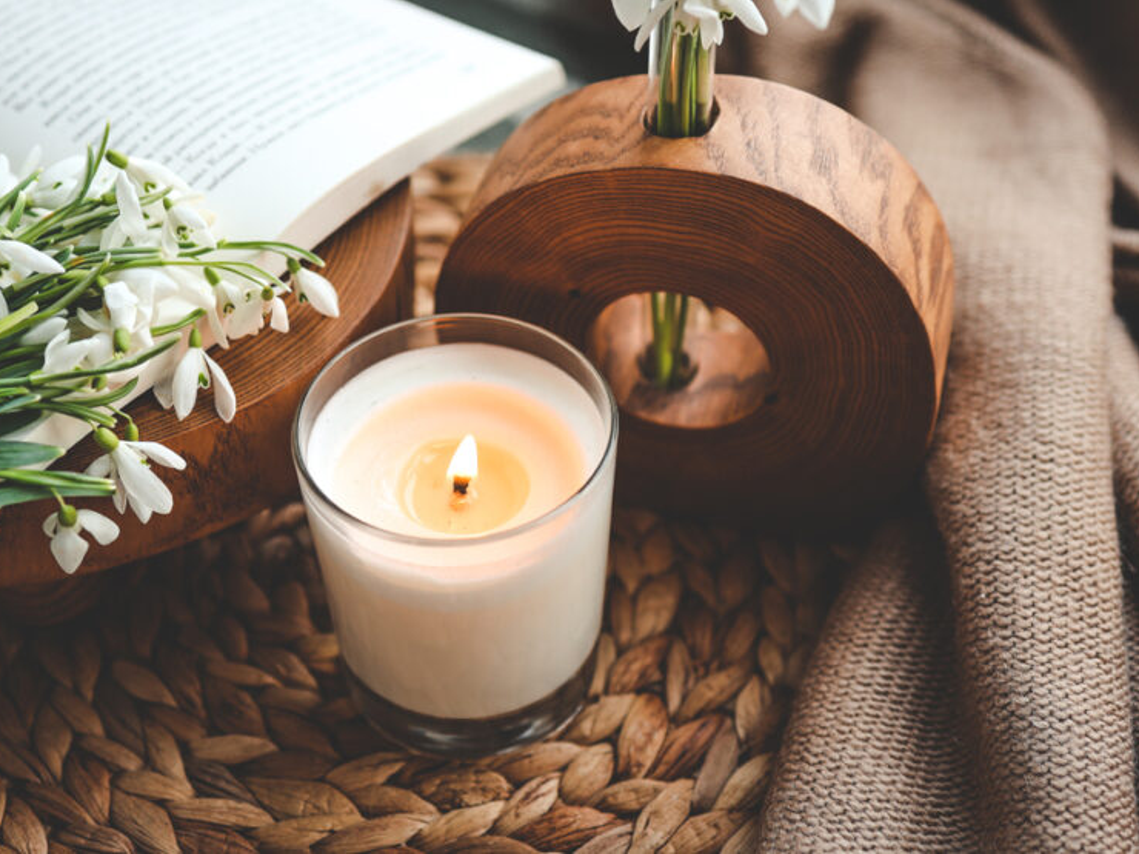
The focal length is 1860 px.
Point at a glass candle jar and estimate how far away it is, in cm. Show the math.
Pixel: (459, 527)
Edge pixels: (447, 316), (476, 753)
Size in pixels = √((476 − 447)² + (753 − 316)²) = 438 px
Actual size ≈ 10.6 cm
Depth = focal length × actual size ÷ size in pixels = 1860 × 10.6 ÷ 438 = 45.0 cm
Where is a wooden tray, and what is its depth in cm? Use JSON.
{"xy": [205, 439], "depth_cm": 44.6}
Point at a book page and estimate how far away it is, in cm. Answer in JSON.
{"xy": [151, 50], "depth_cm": 52.5}
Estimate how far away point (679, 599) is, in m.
0.511
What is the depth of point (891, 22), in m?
0.616
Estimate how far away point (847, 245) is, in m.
0.444
